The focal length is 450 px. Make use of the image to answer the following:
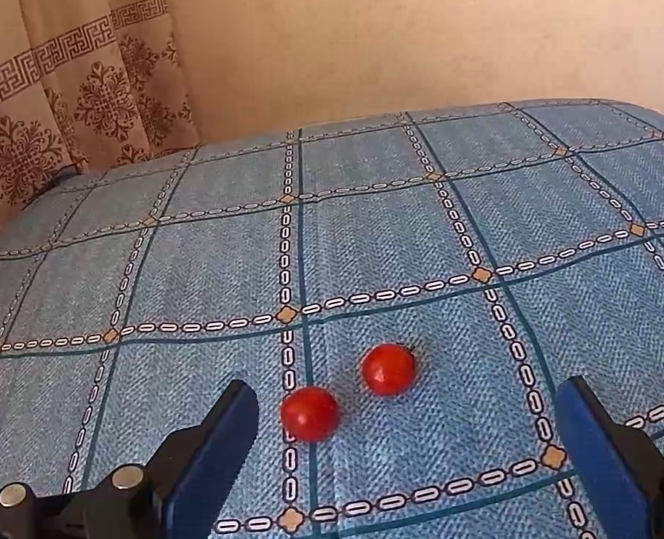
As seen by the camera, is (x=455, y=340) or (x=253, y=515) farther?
(x=455, y=340)

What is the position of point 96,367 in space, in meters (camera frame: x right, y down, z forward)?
(-0.157, 0.063, 0.262)

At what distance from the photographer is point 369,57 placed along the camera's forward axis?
99.4 cm

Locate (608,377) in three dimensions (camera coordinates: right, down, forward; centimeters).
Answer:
(14.5, 5.9, 20.1)

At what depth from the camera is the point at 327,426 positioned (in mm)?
205

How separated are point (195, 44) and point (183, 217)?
80.2 centimetres

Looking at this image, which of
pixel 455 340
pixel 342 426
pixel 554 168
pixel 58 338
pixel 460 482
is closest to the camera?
pixel 460 482

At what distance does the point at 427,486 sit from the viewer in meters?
0.185

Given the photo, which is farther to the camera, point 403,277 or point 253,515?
point 403,277

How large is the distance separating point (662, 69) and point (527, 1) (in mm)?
475

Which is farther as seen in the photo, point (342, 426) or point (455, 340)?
point (455, 340)

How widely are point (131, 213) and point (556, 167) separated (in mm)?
391

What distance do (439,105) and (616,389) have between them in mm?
1002

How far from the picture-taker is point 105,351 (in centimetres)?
27.2

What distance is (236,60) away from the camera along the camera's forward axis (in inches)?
39.20

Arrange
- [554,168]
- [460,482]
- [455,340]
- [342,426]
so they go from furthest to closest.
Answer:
1. [554,168]
2. [455,340]
3. [342,426]
4. [460,482]

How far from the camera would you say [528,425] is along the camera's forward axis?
0.640 ft

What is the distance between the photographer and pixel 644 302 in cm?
22.9

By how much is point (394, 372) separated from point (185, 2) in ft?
3.410

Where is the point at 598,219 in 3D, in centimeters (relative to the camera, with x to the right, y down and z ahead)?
(19.3, -3.7, 28.6)

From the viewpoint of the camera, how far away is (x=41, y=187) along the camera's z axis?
1.684 ft

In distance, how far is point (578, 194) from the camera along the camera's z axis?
0.315 meters

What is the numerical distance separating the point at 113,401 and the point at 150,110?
0.924m
